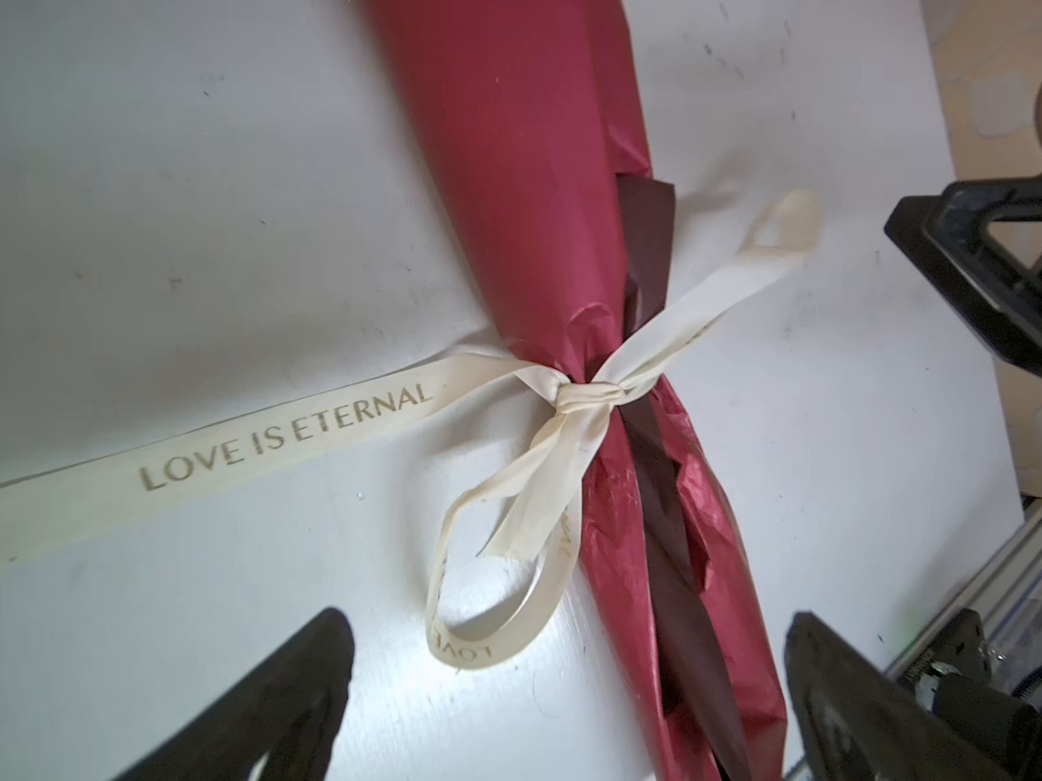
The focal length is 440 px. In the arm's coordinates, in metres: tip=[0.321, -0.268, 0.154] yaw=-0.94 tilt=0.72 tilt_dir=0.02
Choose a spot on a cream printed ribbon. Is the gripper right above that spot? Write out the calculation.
Cream printed ribbon: at (91, 497)
Where the gripper would land: (438, 528)
Gap right in the picture ≈ -0.129 m
Gap up in the picture ≈ 0.021 m
Picture right, in the arm's axes = (cos(yaw), sin(yaw)) = (cos(-0.94), sin(-0.94)) = (0.590, -0.808)
Picture up, in the arm's axes = (-sin(yaw), cos(yaw)) = (0.808, 0.590)
Move = gap right * picture right + gap up * picture up = -0.129 * (0.590, -0.808) + 0.021 * (0.808, 0.590) = (-0.059, 0.117) m
New position = tip + move = (0.321, -0.268) + (-0.059, 0.117) = (0.262, -0.151) m
Length of the move = sqrt((-0.059)^2 + 0.117^2) = 0.131 m
Lined up (within 0.02 m)? 0.131 >= 0.02, so no
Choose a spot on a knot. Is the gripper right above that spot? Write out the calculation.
Knot: at (577, 394)
Where the gripper would land: (438, 528)
Gap right in the picture ≈ 0.056 m
Gap up in the picture ≈ 0.061 m
Picture right, in the arm's axes = (cos(yaw), sin(yaw)) = (cos(-0.94), sin(-0.94)) = (0.590, -0.808)
Picture up, in the arm's axes = (-sin(yaw), cos(yaw)) = (0.808, 0.590)
Move = gap right * picture right + gap up * picture up = 0.056 * (0.590, -0.808) + 0.061 * (0.808, 0.590) = (0.082, -0.009) m
New position = tip + move = (0.321, -0.268) + (0.082, -0.009) = (0.403, -0.277) m
Length of the move = sqrt(0.082^2 + (-0.009)^2) = 0.082 m
Lined up (within 0.02 m)? 0.082 >= 0.02, so no
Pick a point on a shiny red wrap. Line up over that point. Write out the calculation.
Shiny red wrap: at (547, 258)
Where the gripper would land: (438, 528)
Gap right in the picture ≈ 0.034 m
Gap up in the picture ≈ 0.116 m
Picture right, in the arm's axes = (cos(yaw), sin(yaw)) = (cos(-0.94), sin(-0.94)) = (0.590, -0.808)
Picture up, in the arm's axes = (-sin(yaw), cos(yaw)) = (0.808, 0.590)
Move = gap right * picture right + gap up * picture up = 0.034 * (0.590, -0.808) + 0.116 * (0.808, 0.590) = (0.114, 0.041) m
New position = tip + move = (0.321, -0.268) + (0.114, 0.041) = (0.435, -0.227) m
Length of the move = sqrt(0.114^2 + 0.041^2) = 0.121 m
Lined up to begin with (within 0.02 m)? 0.121 >= 0.02, so no
